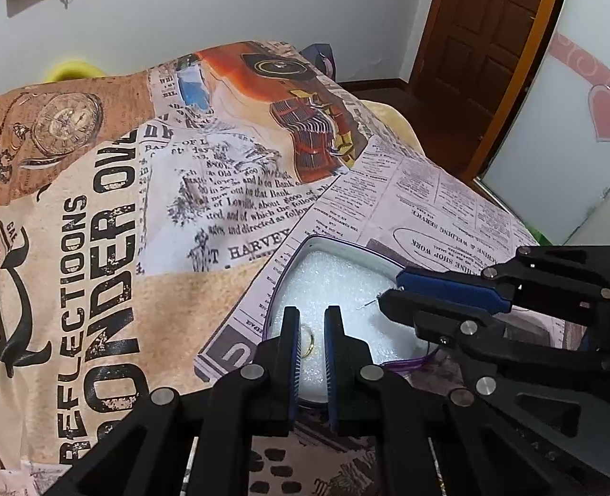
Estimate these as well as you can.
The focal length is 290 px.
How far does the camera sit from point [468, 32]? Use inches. ~47 in.
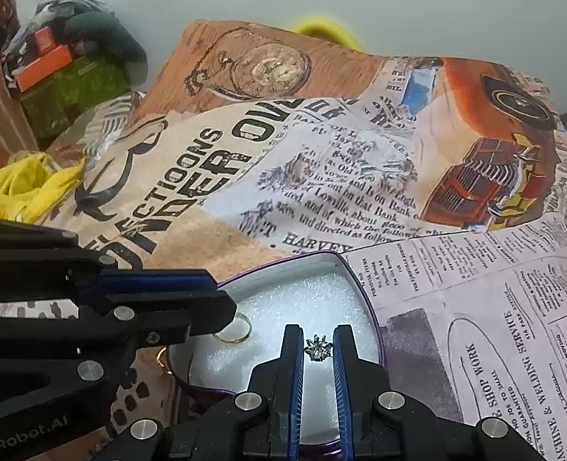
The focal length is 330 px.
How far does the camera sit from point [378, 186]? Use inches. ~10 in.
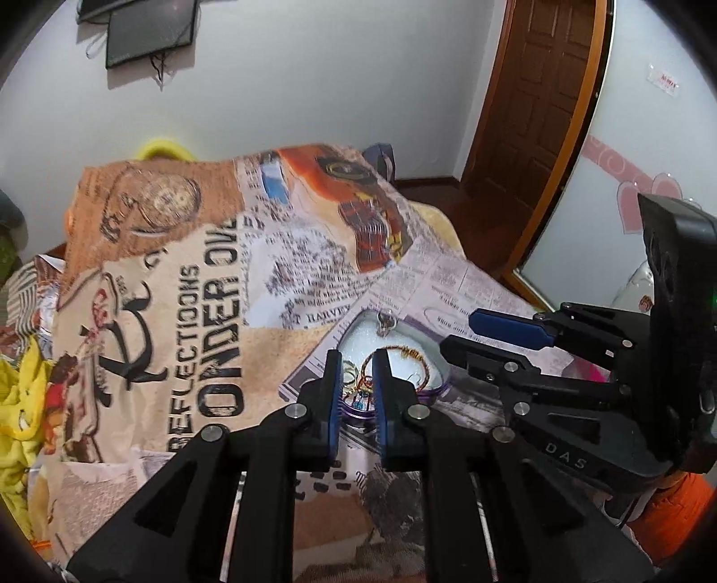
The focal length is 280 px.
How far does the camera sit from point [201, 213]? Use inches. ~17 in.
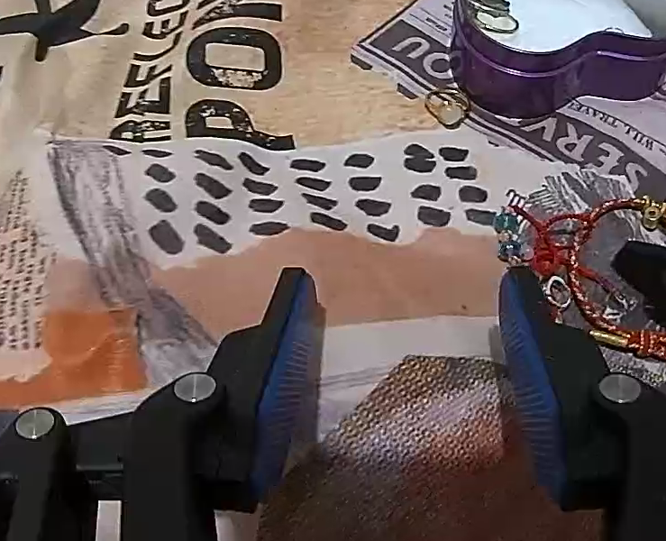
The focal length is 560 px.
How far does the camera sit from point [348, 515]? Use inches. ~5 in.
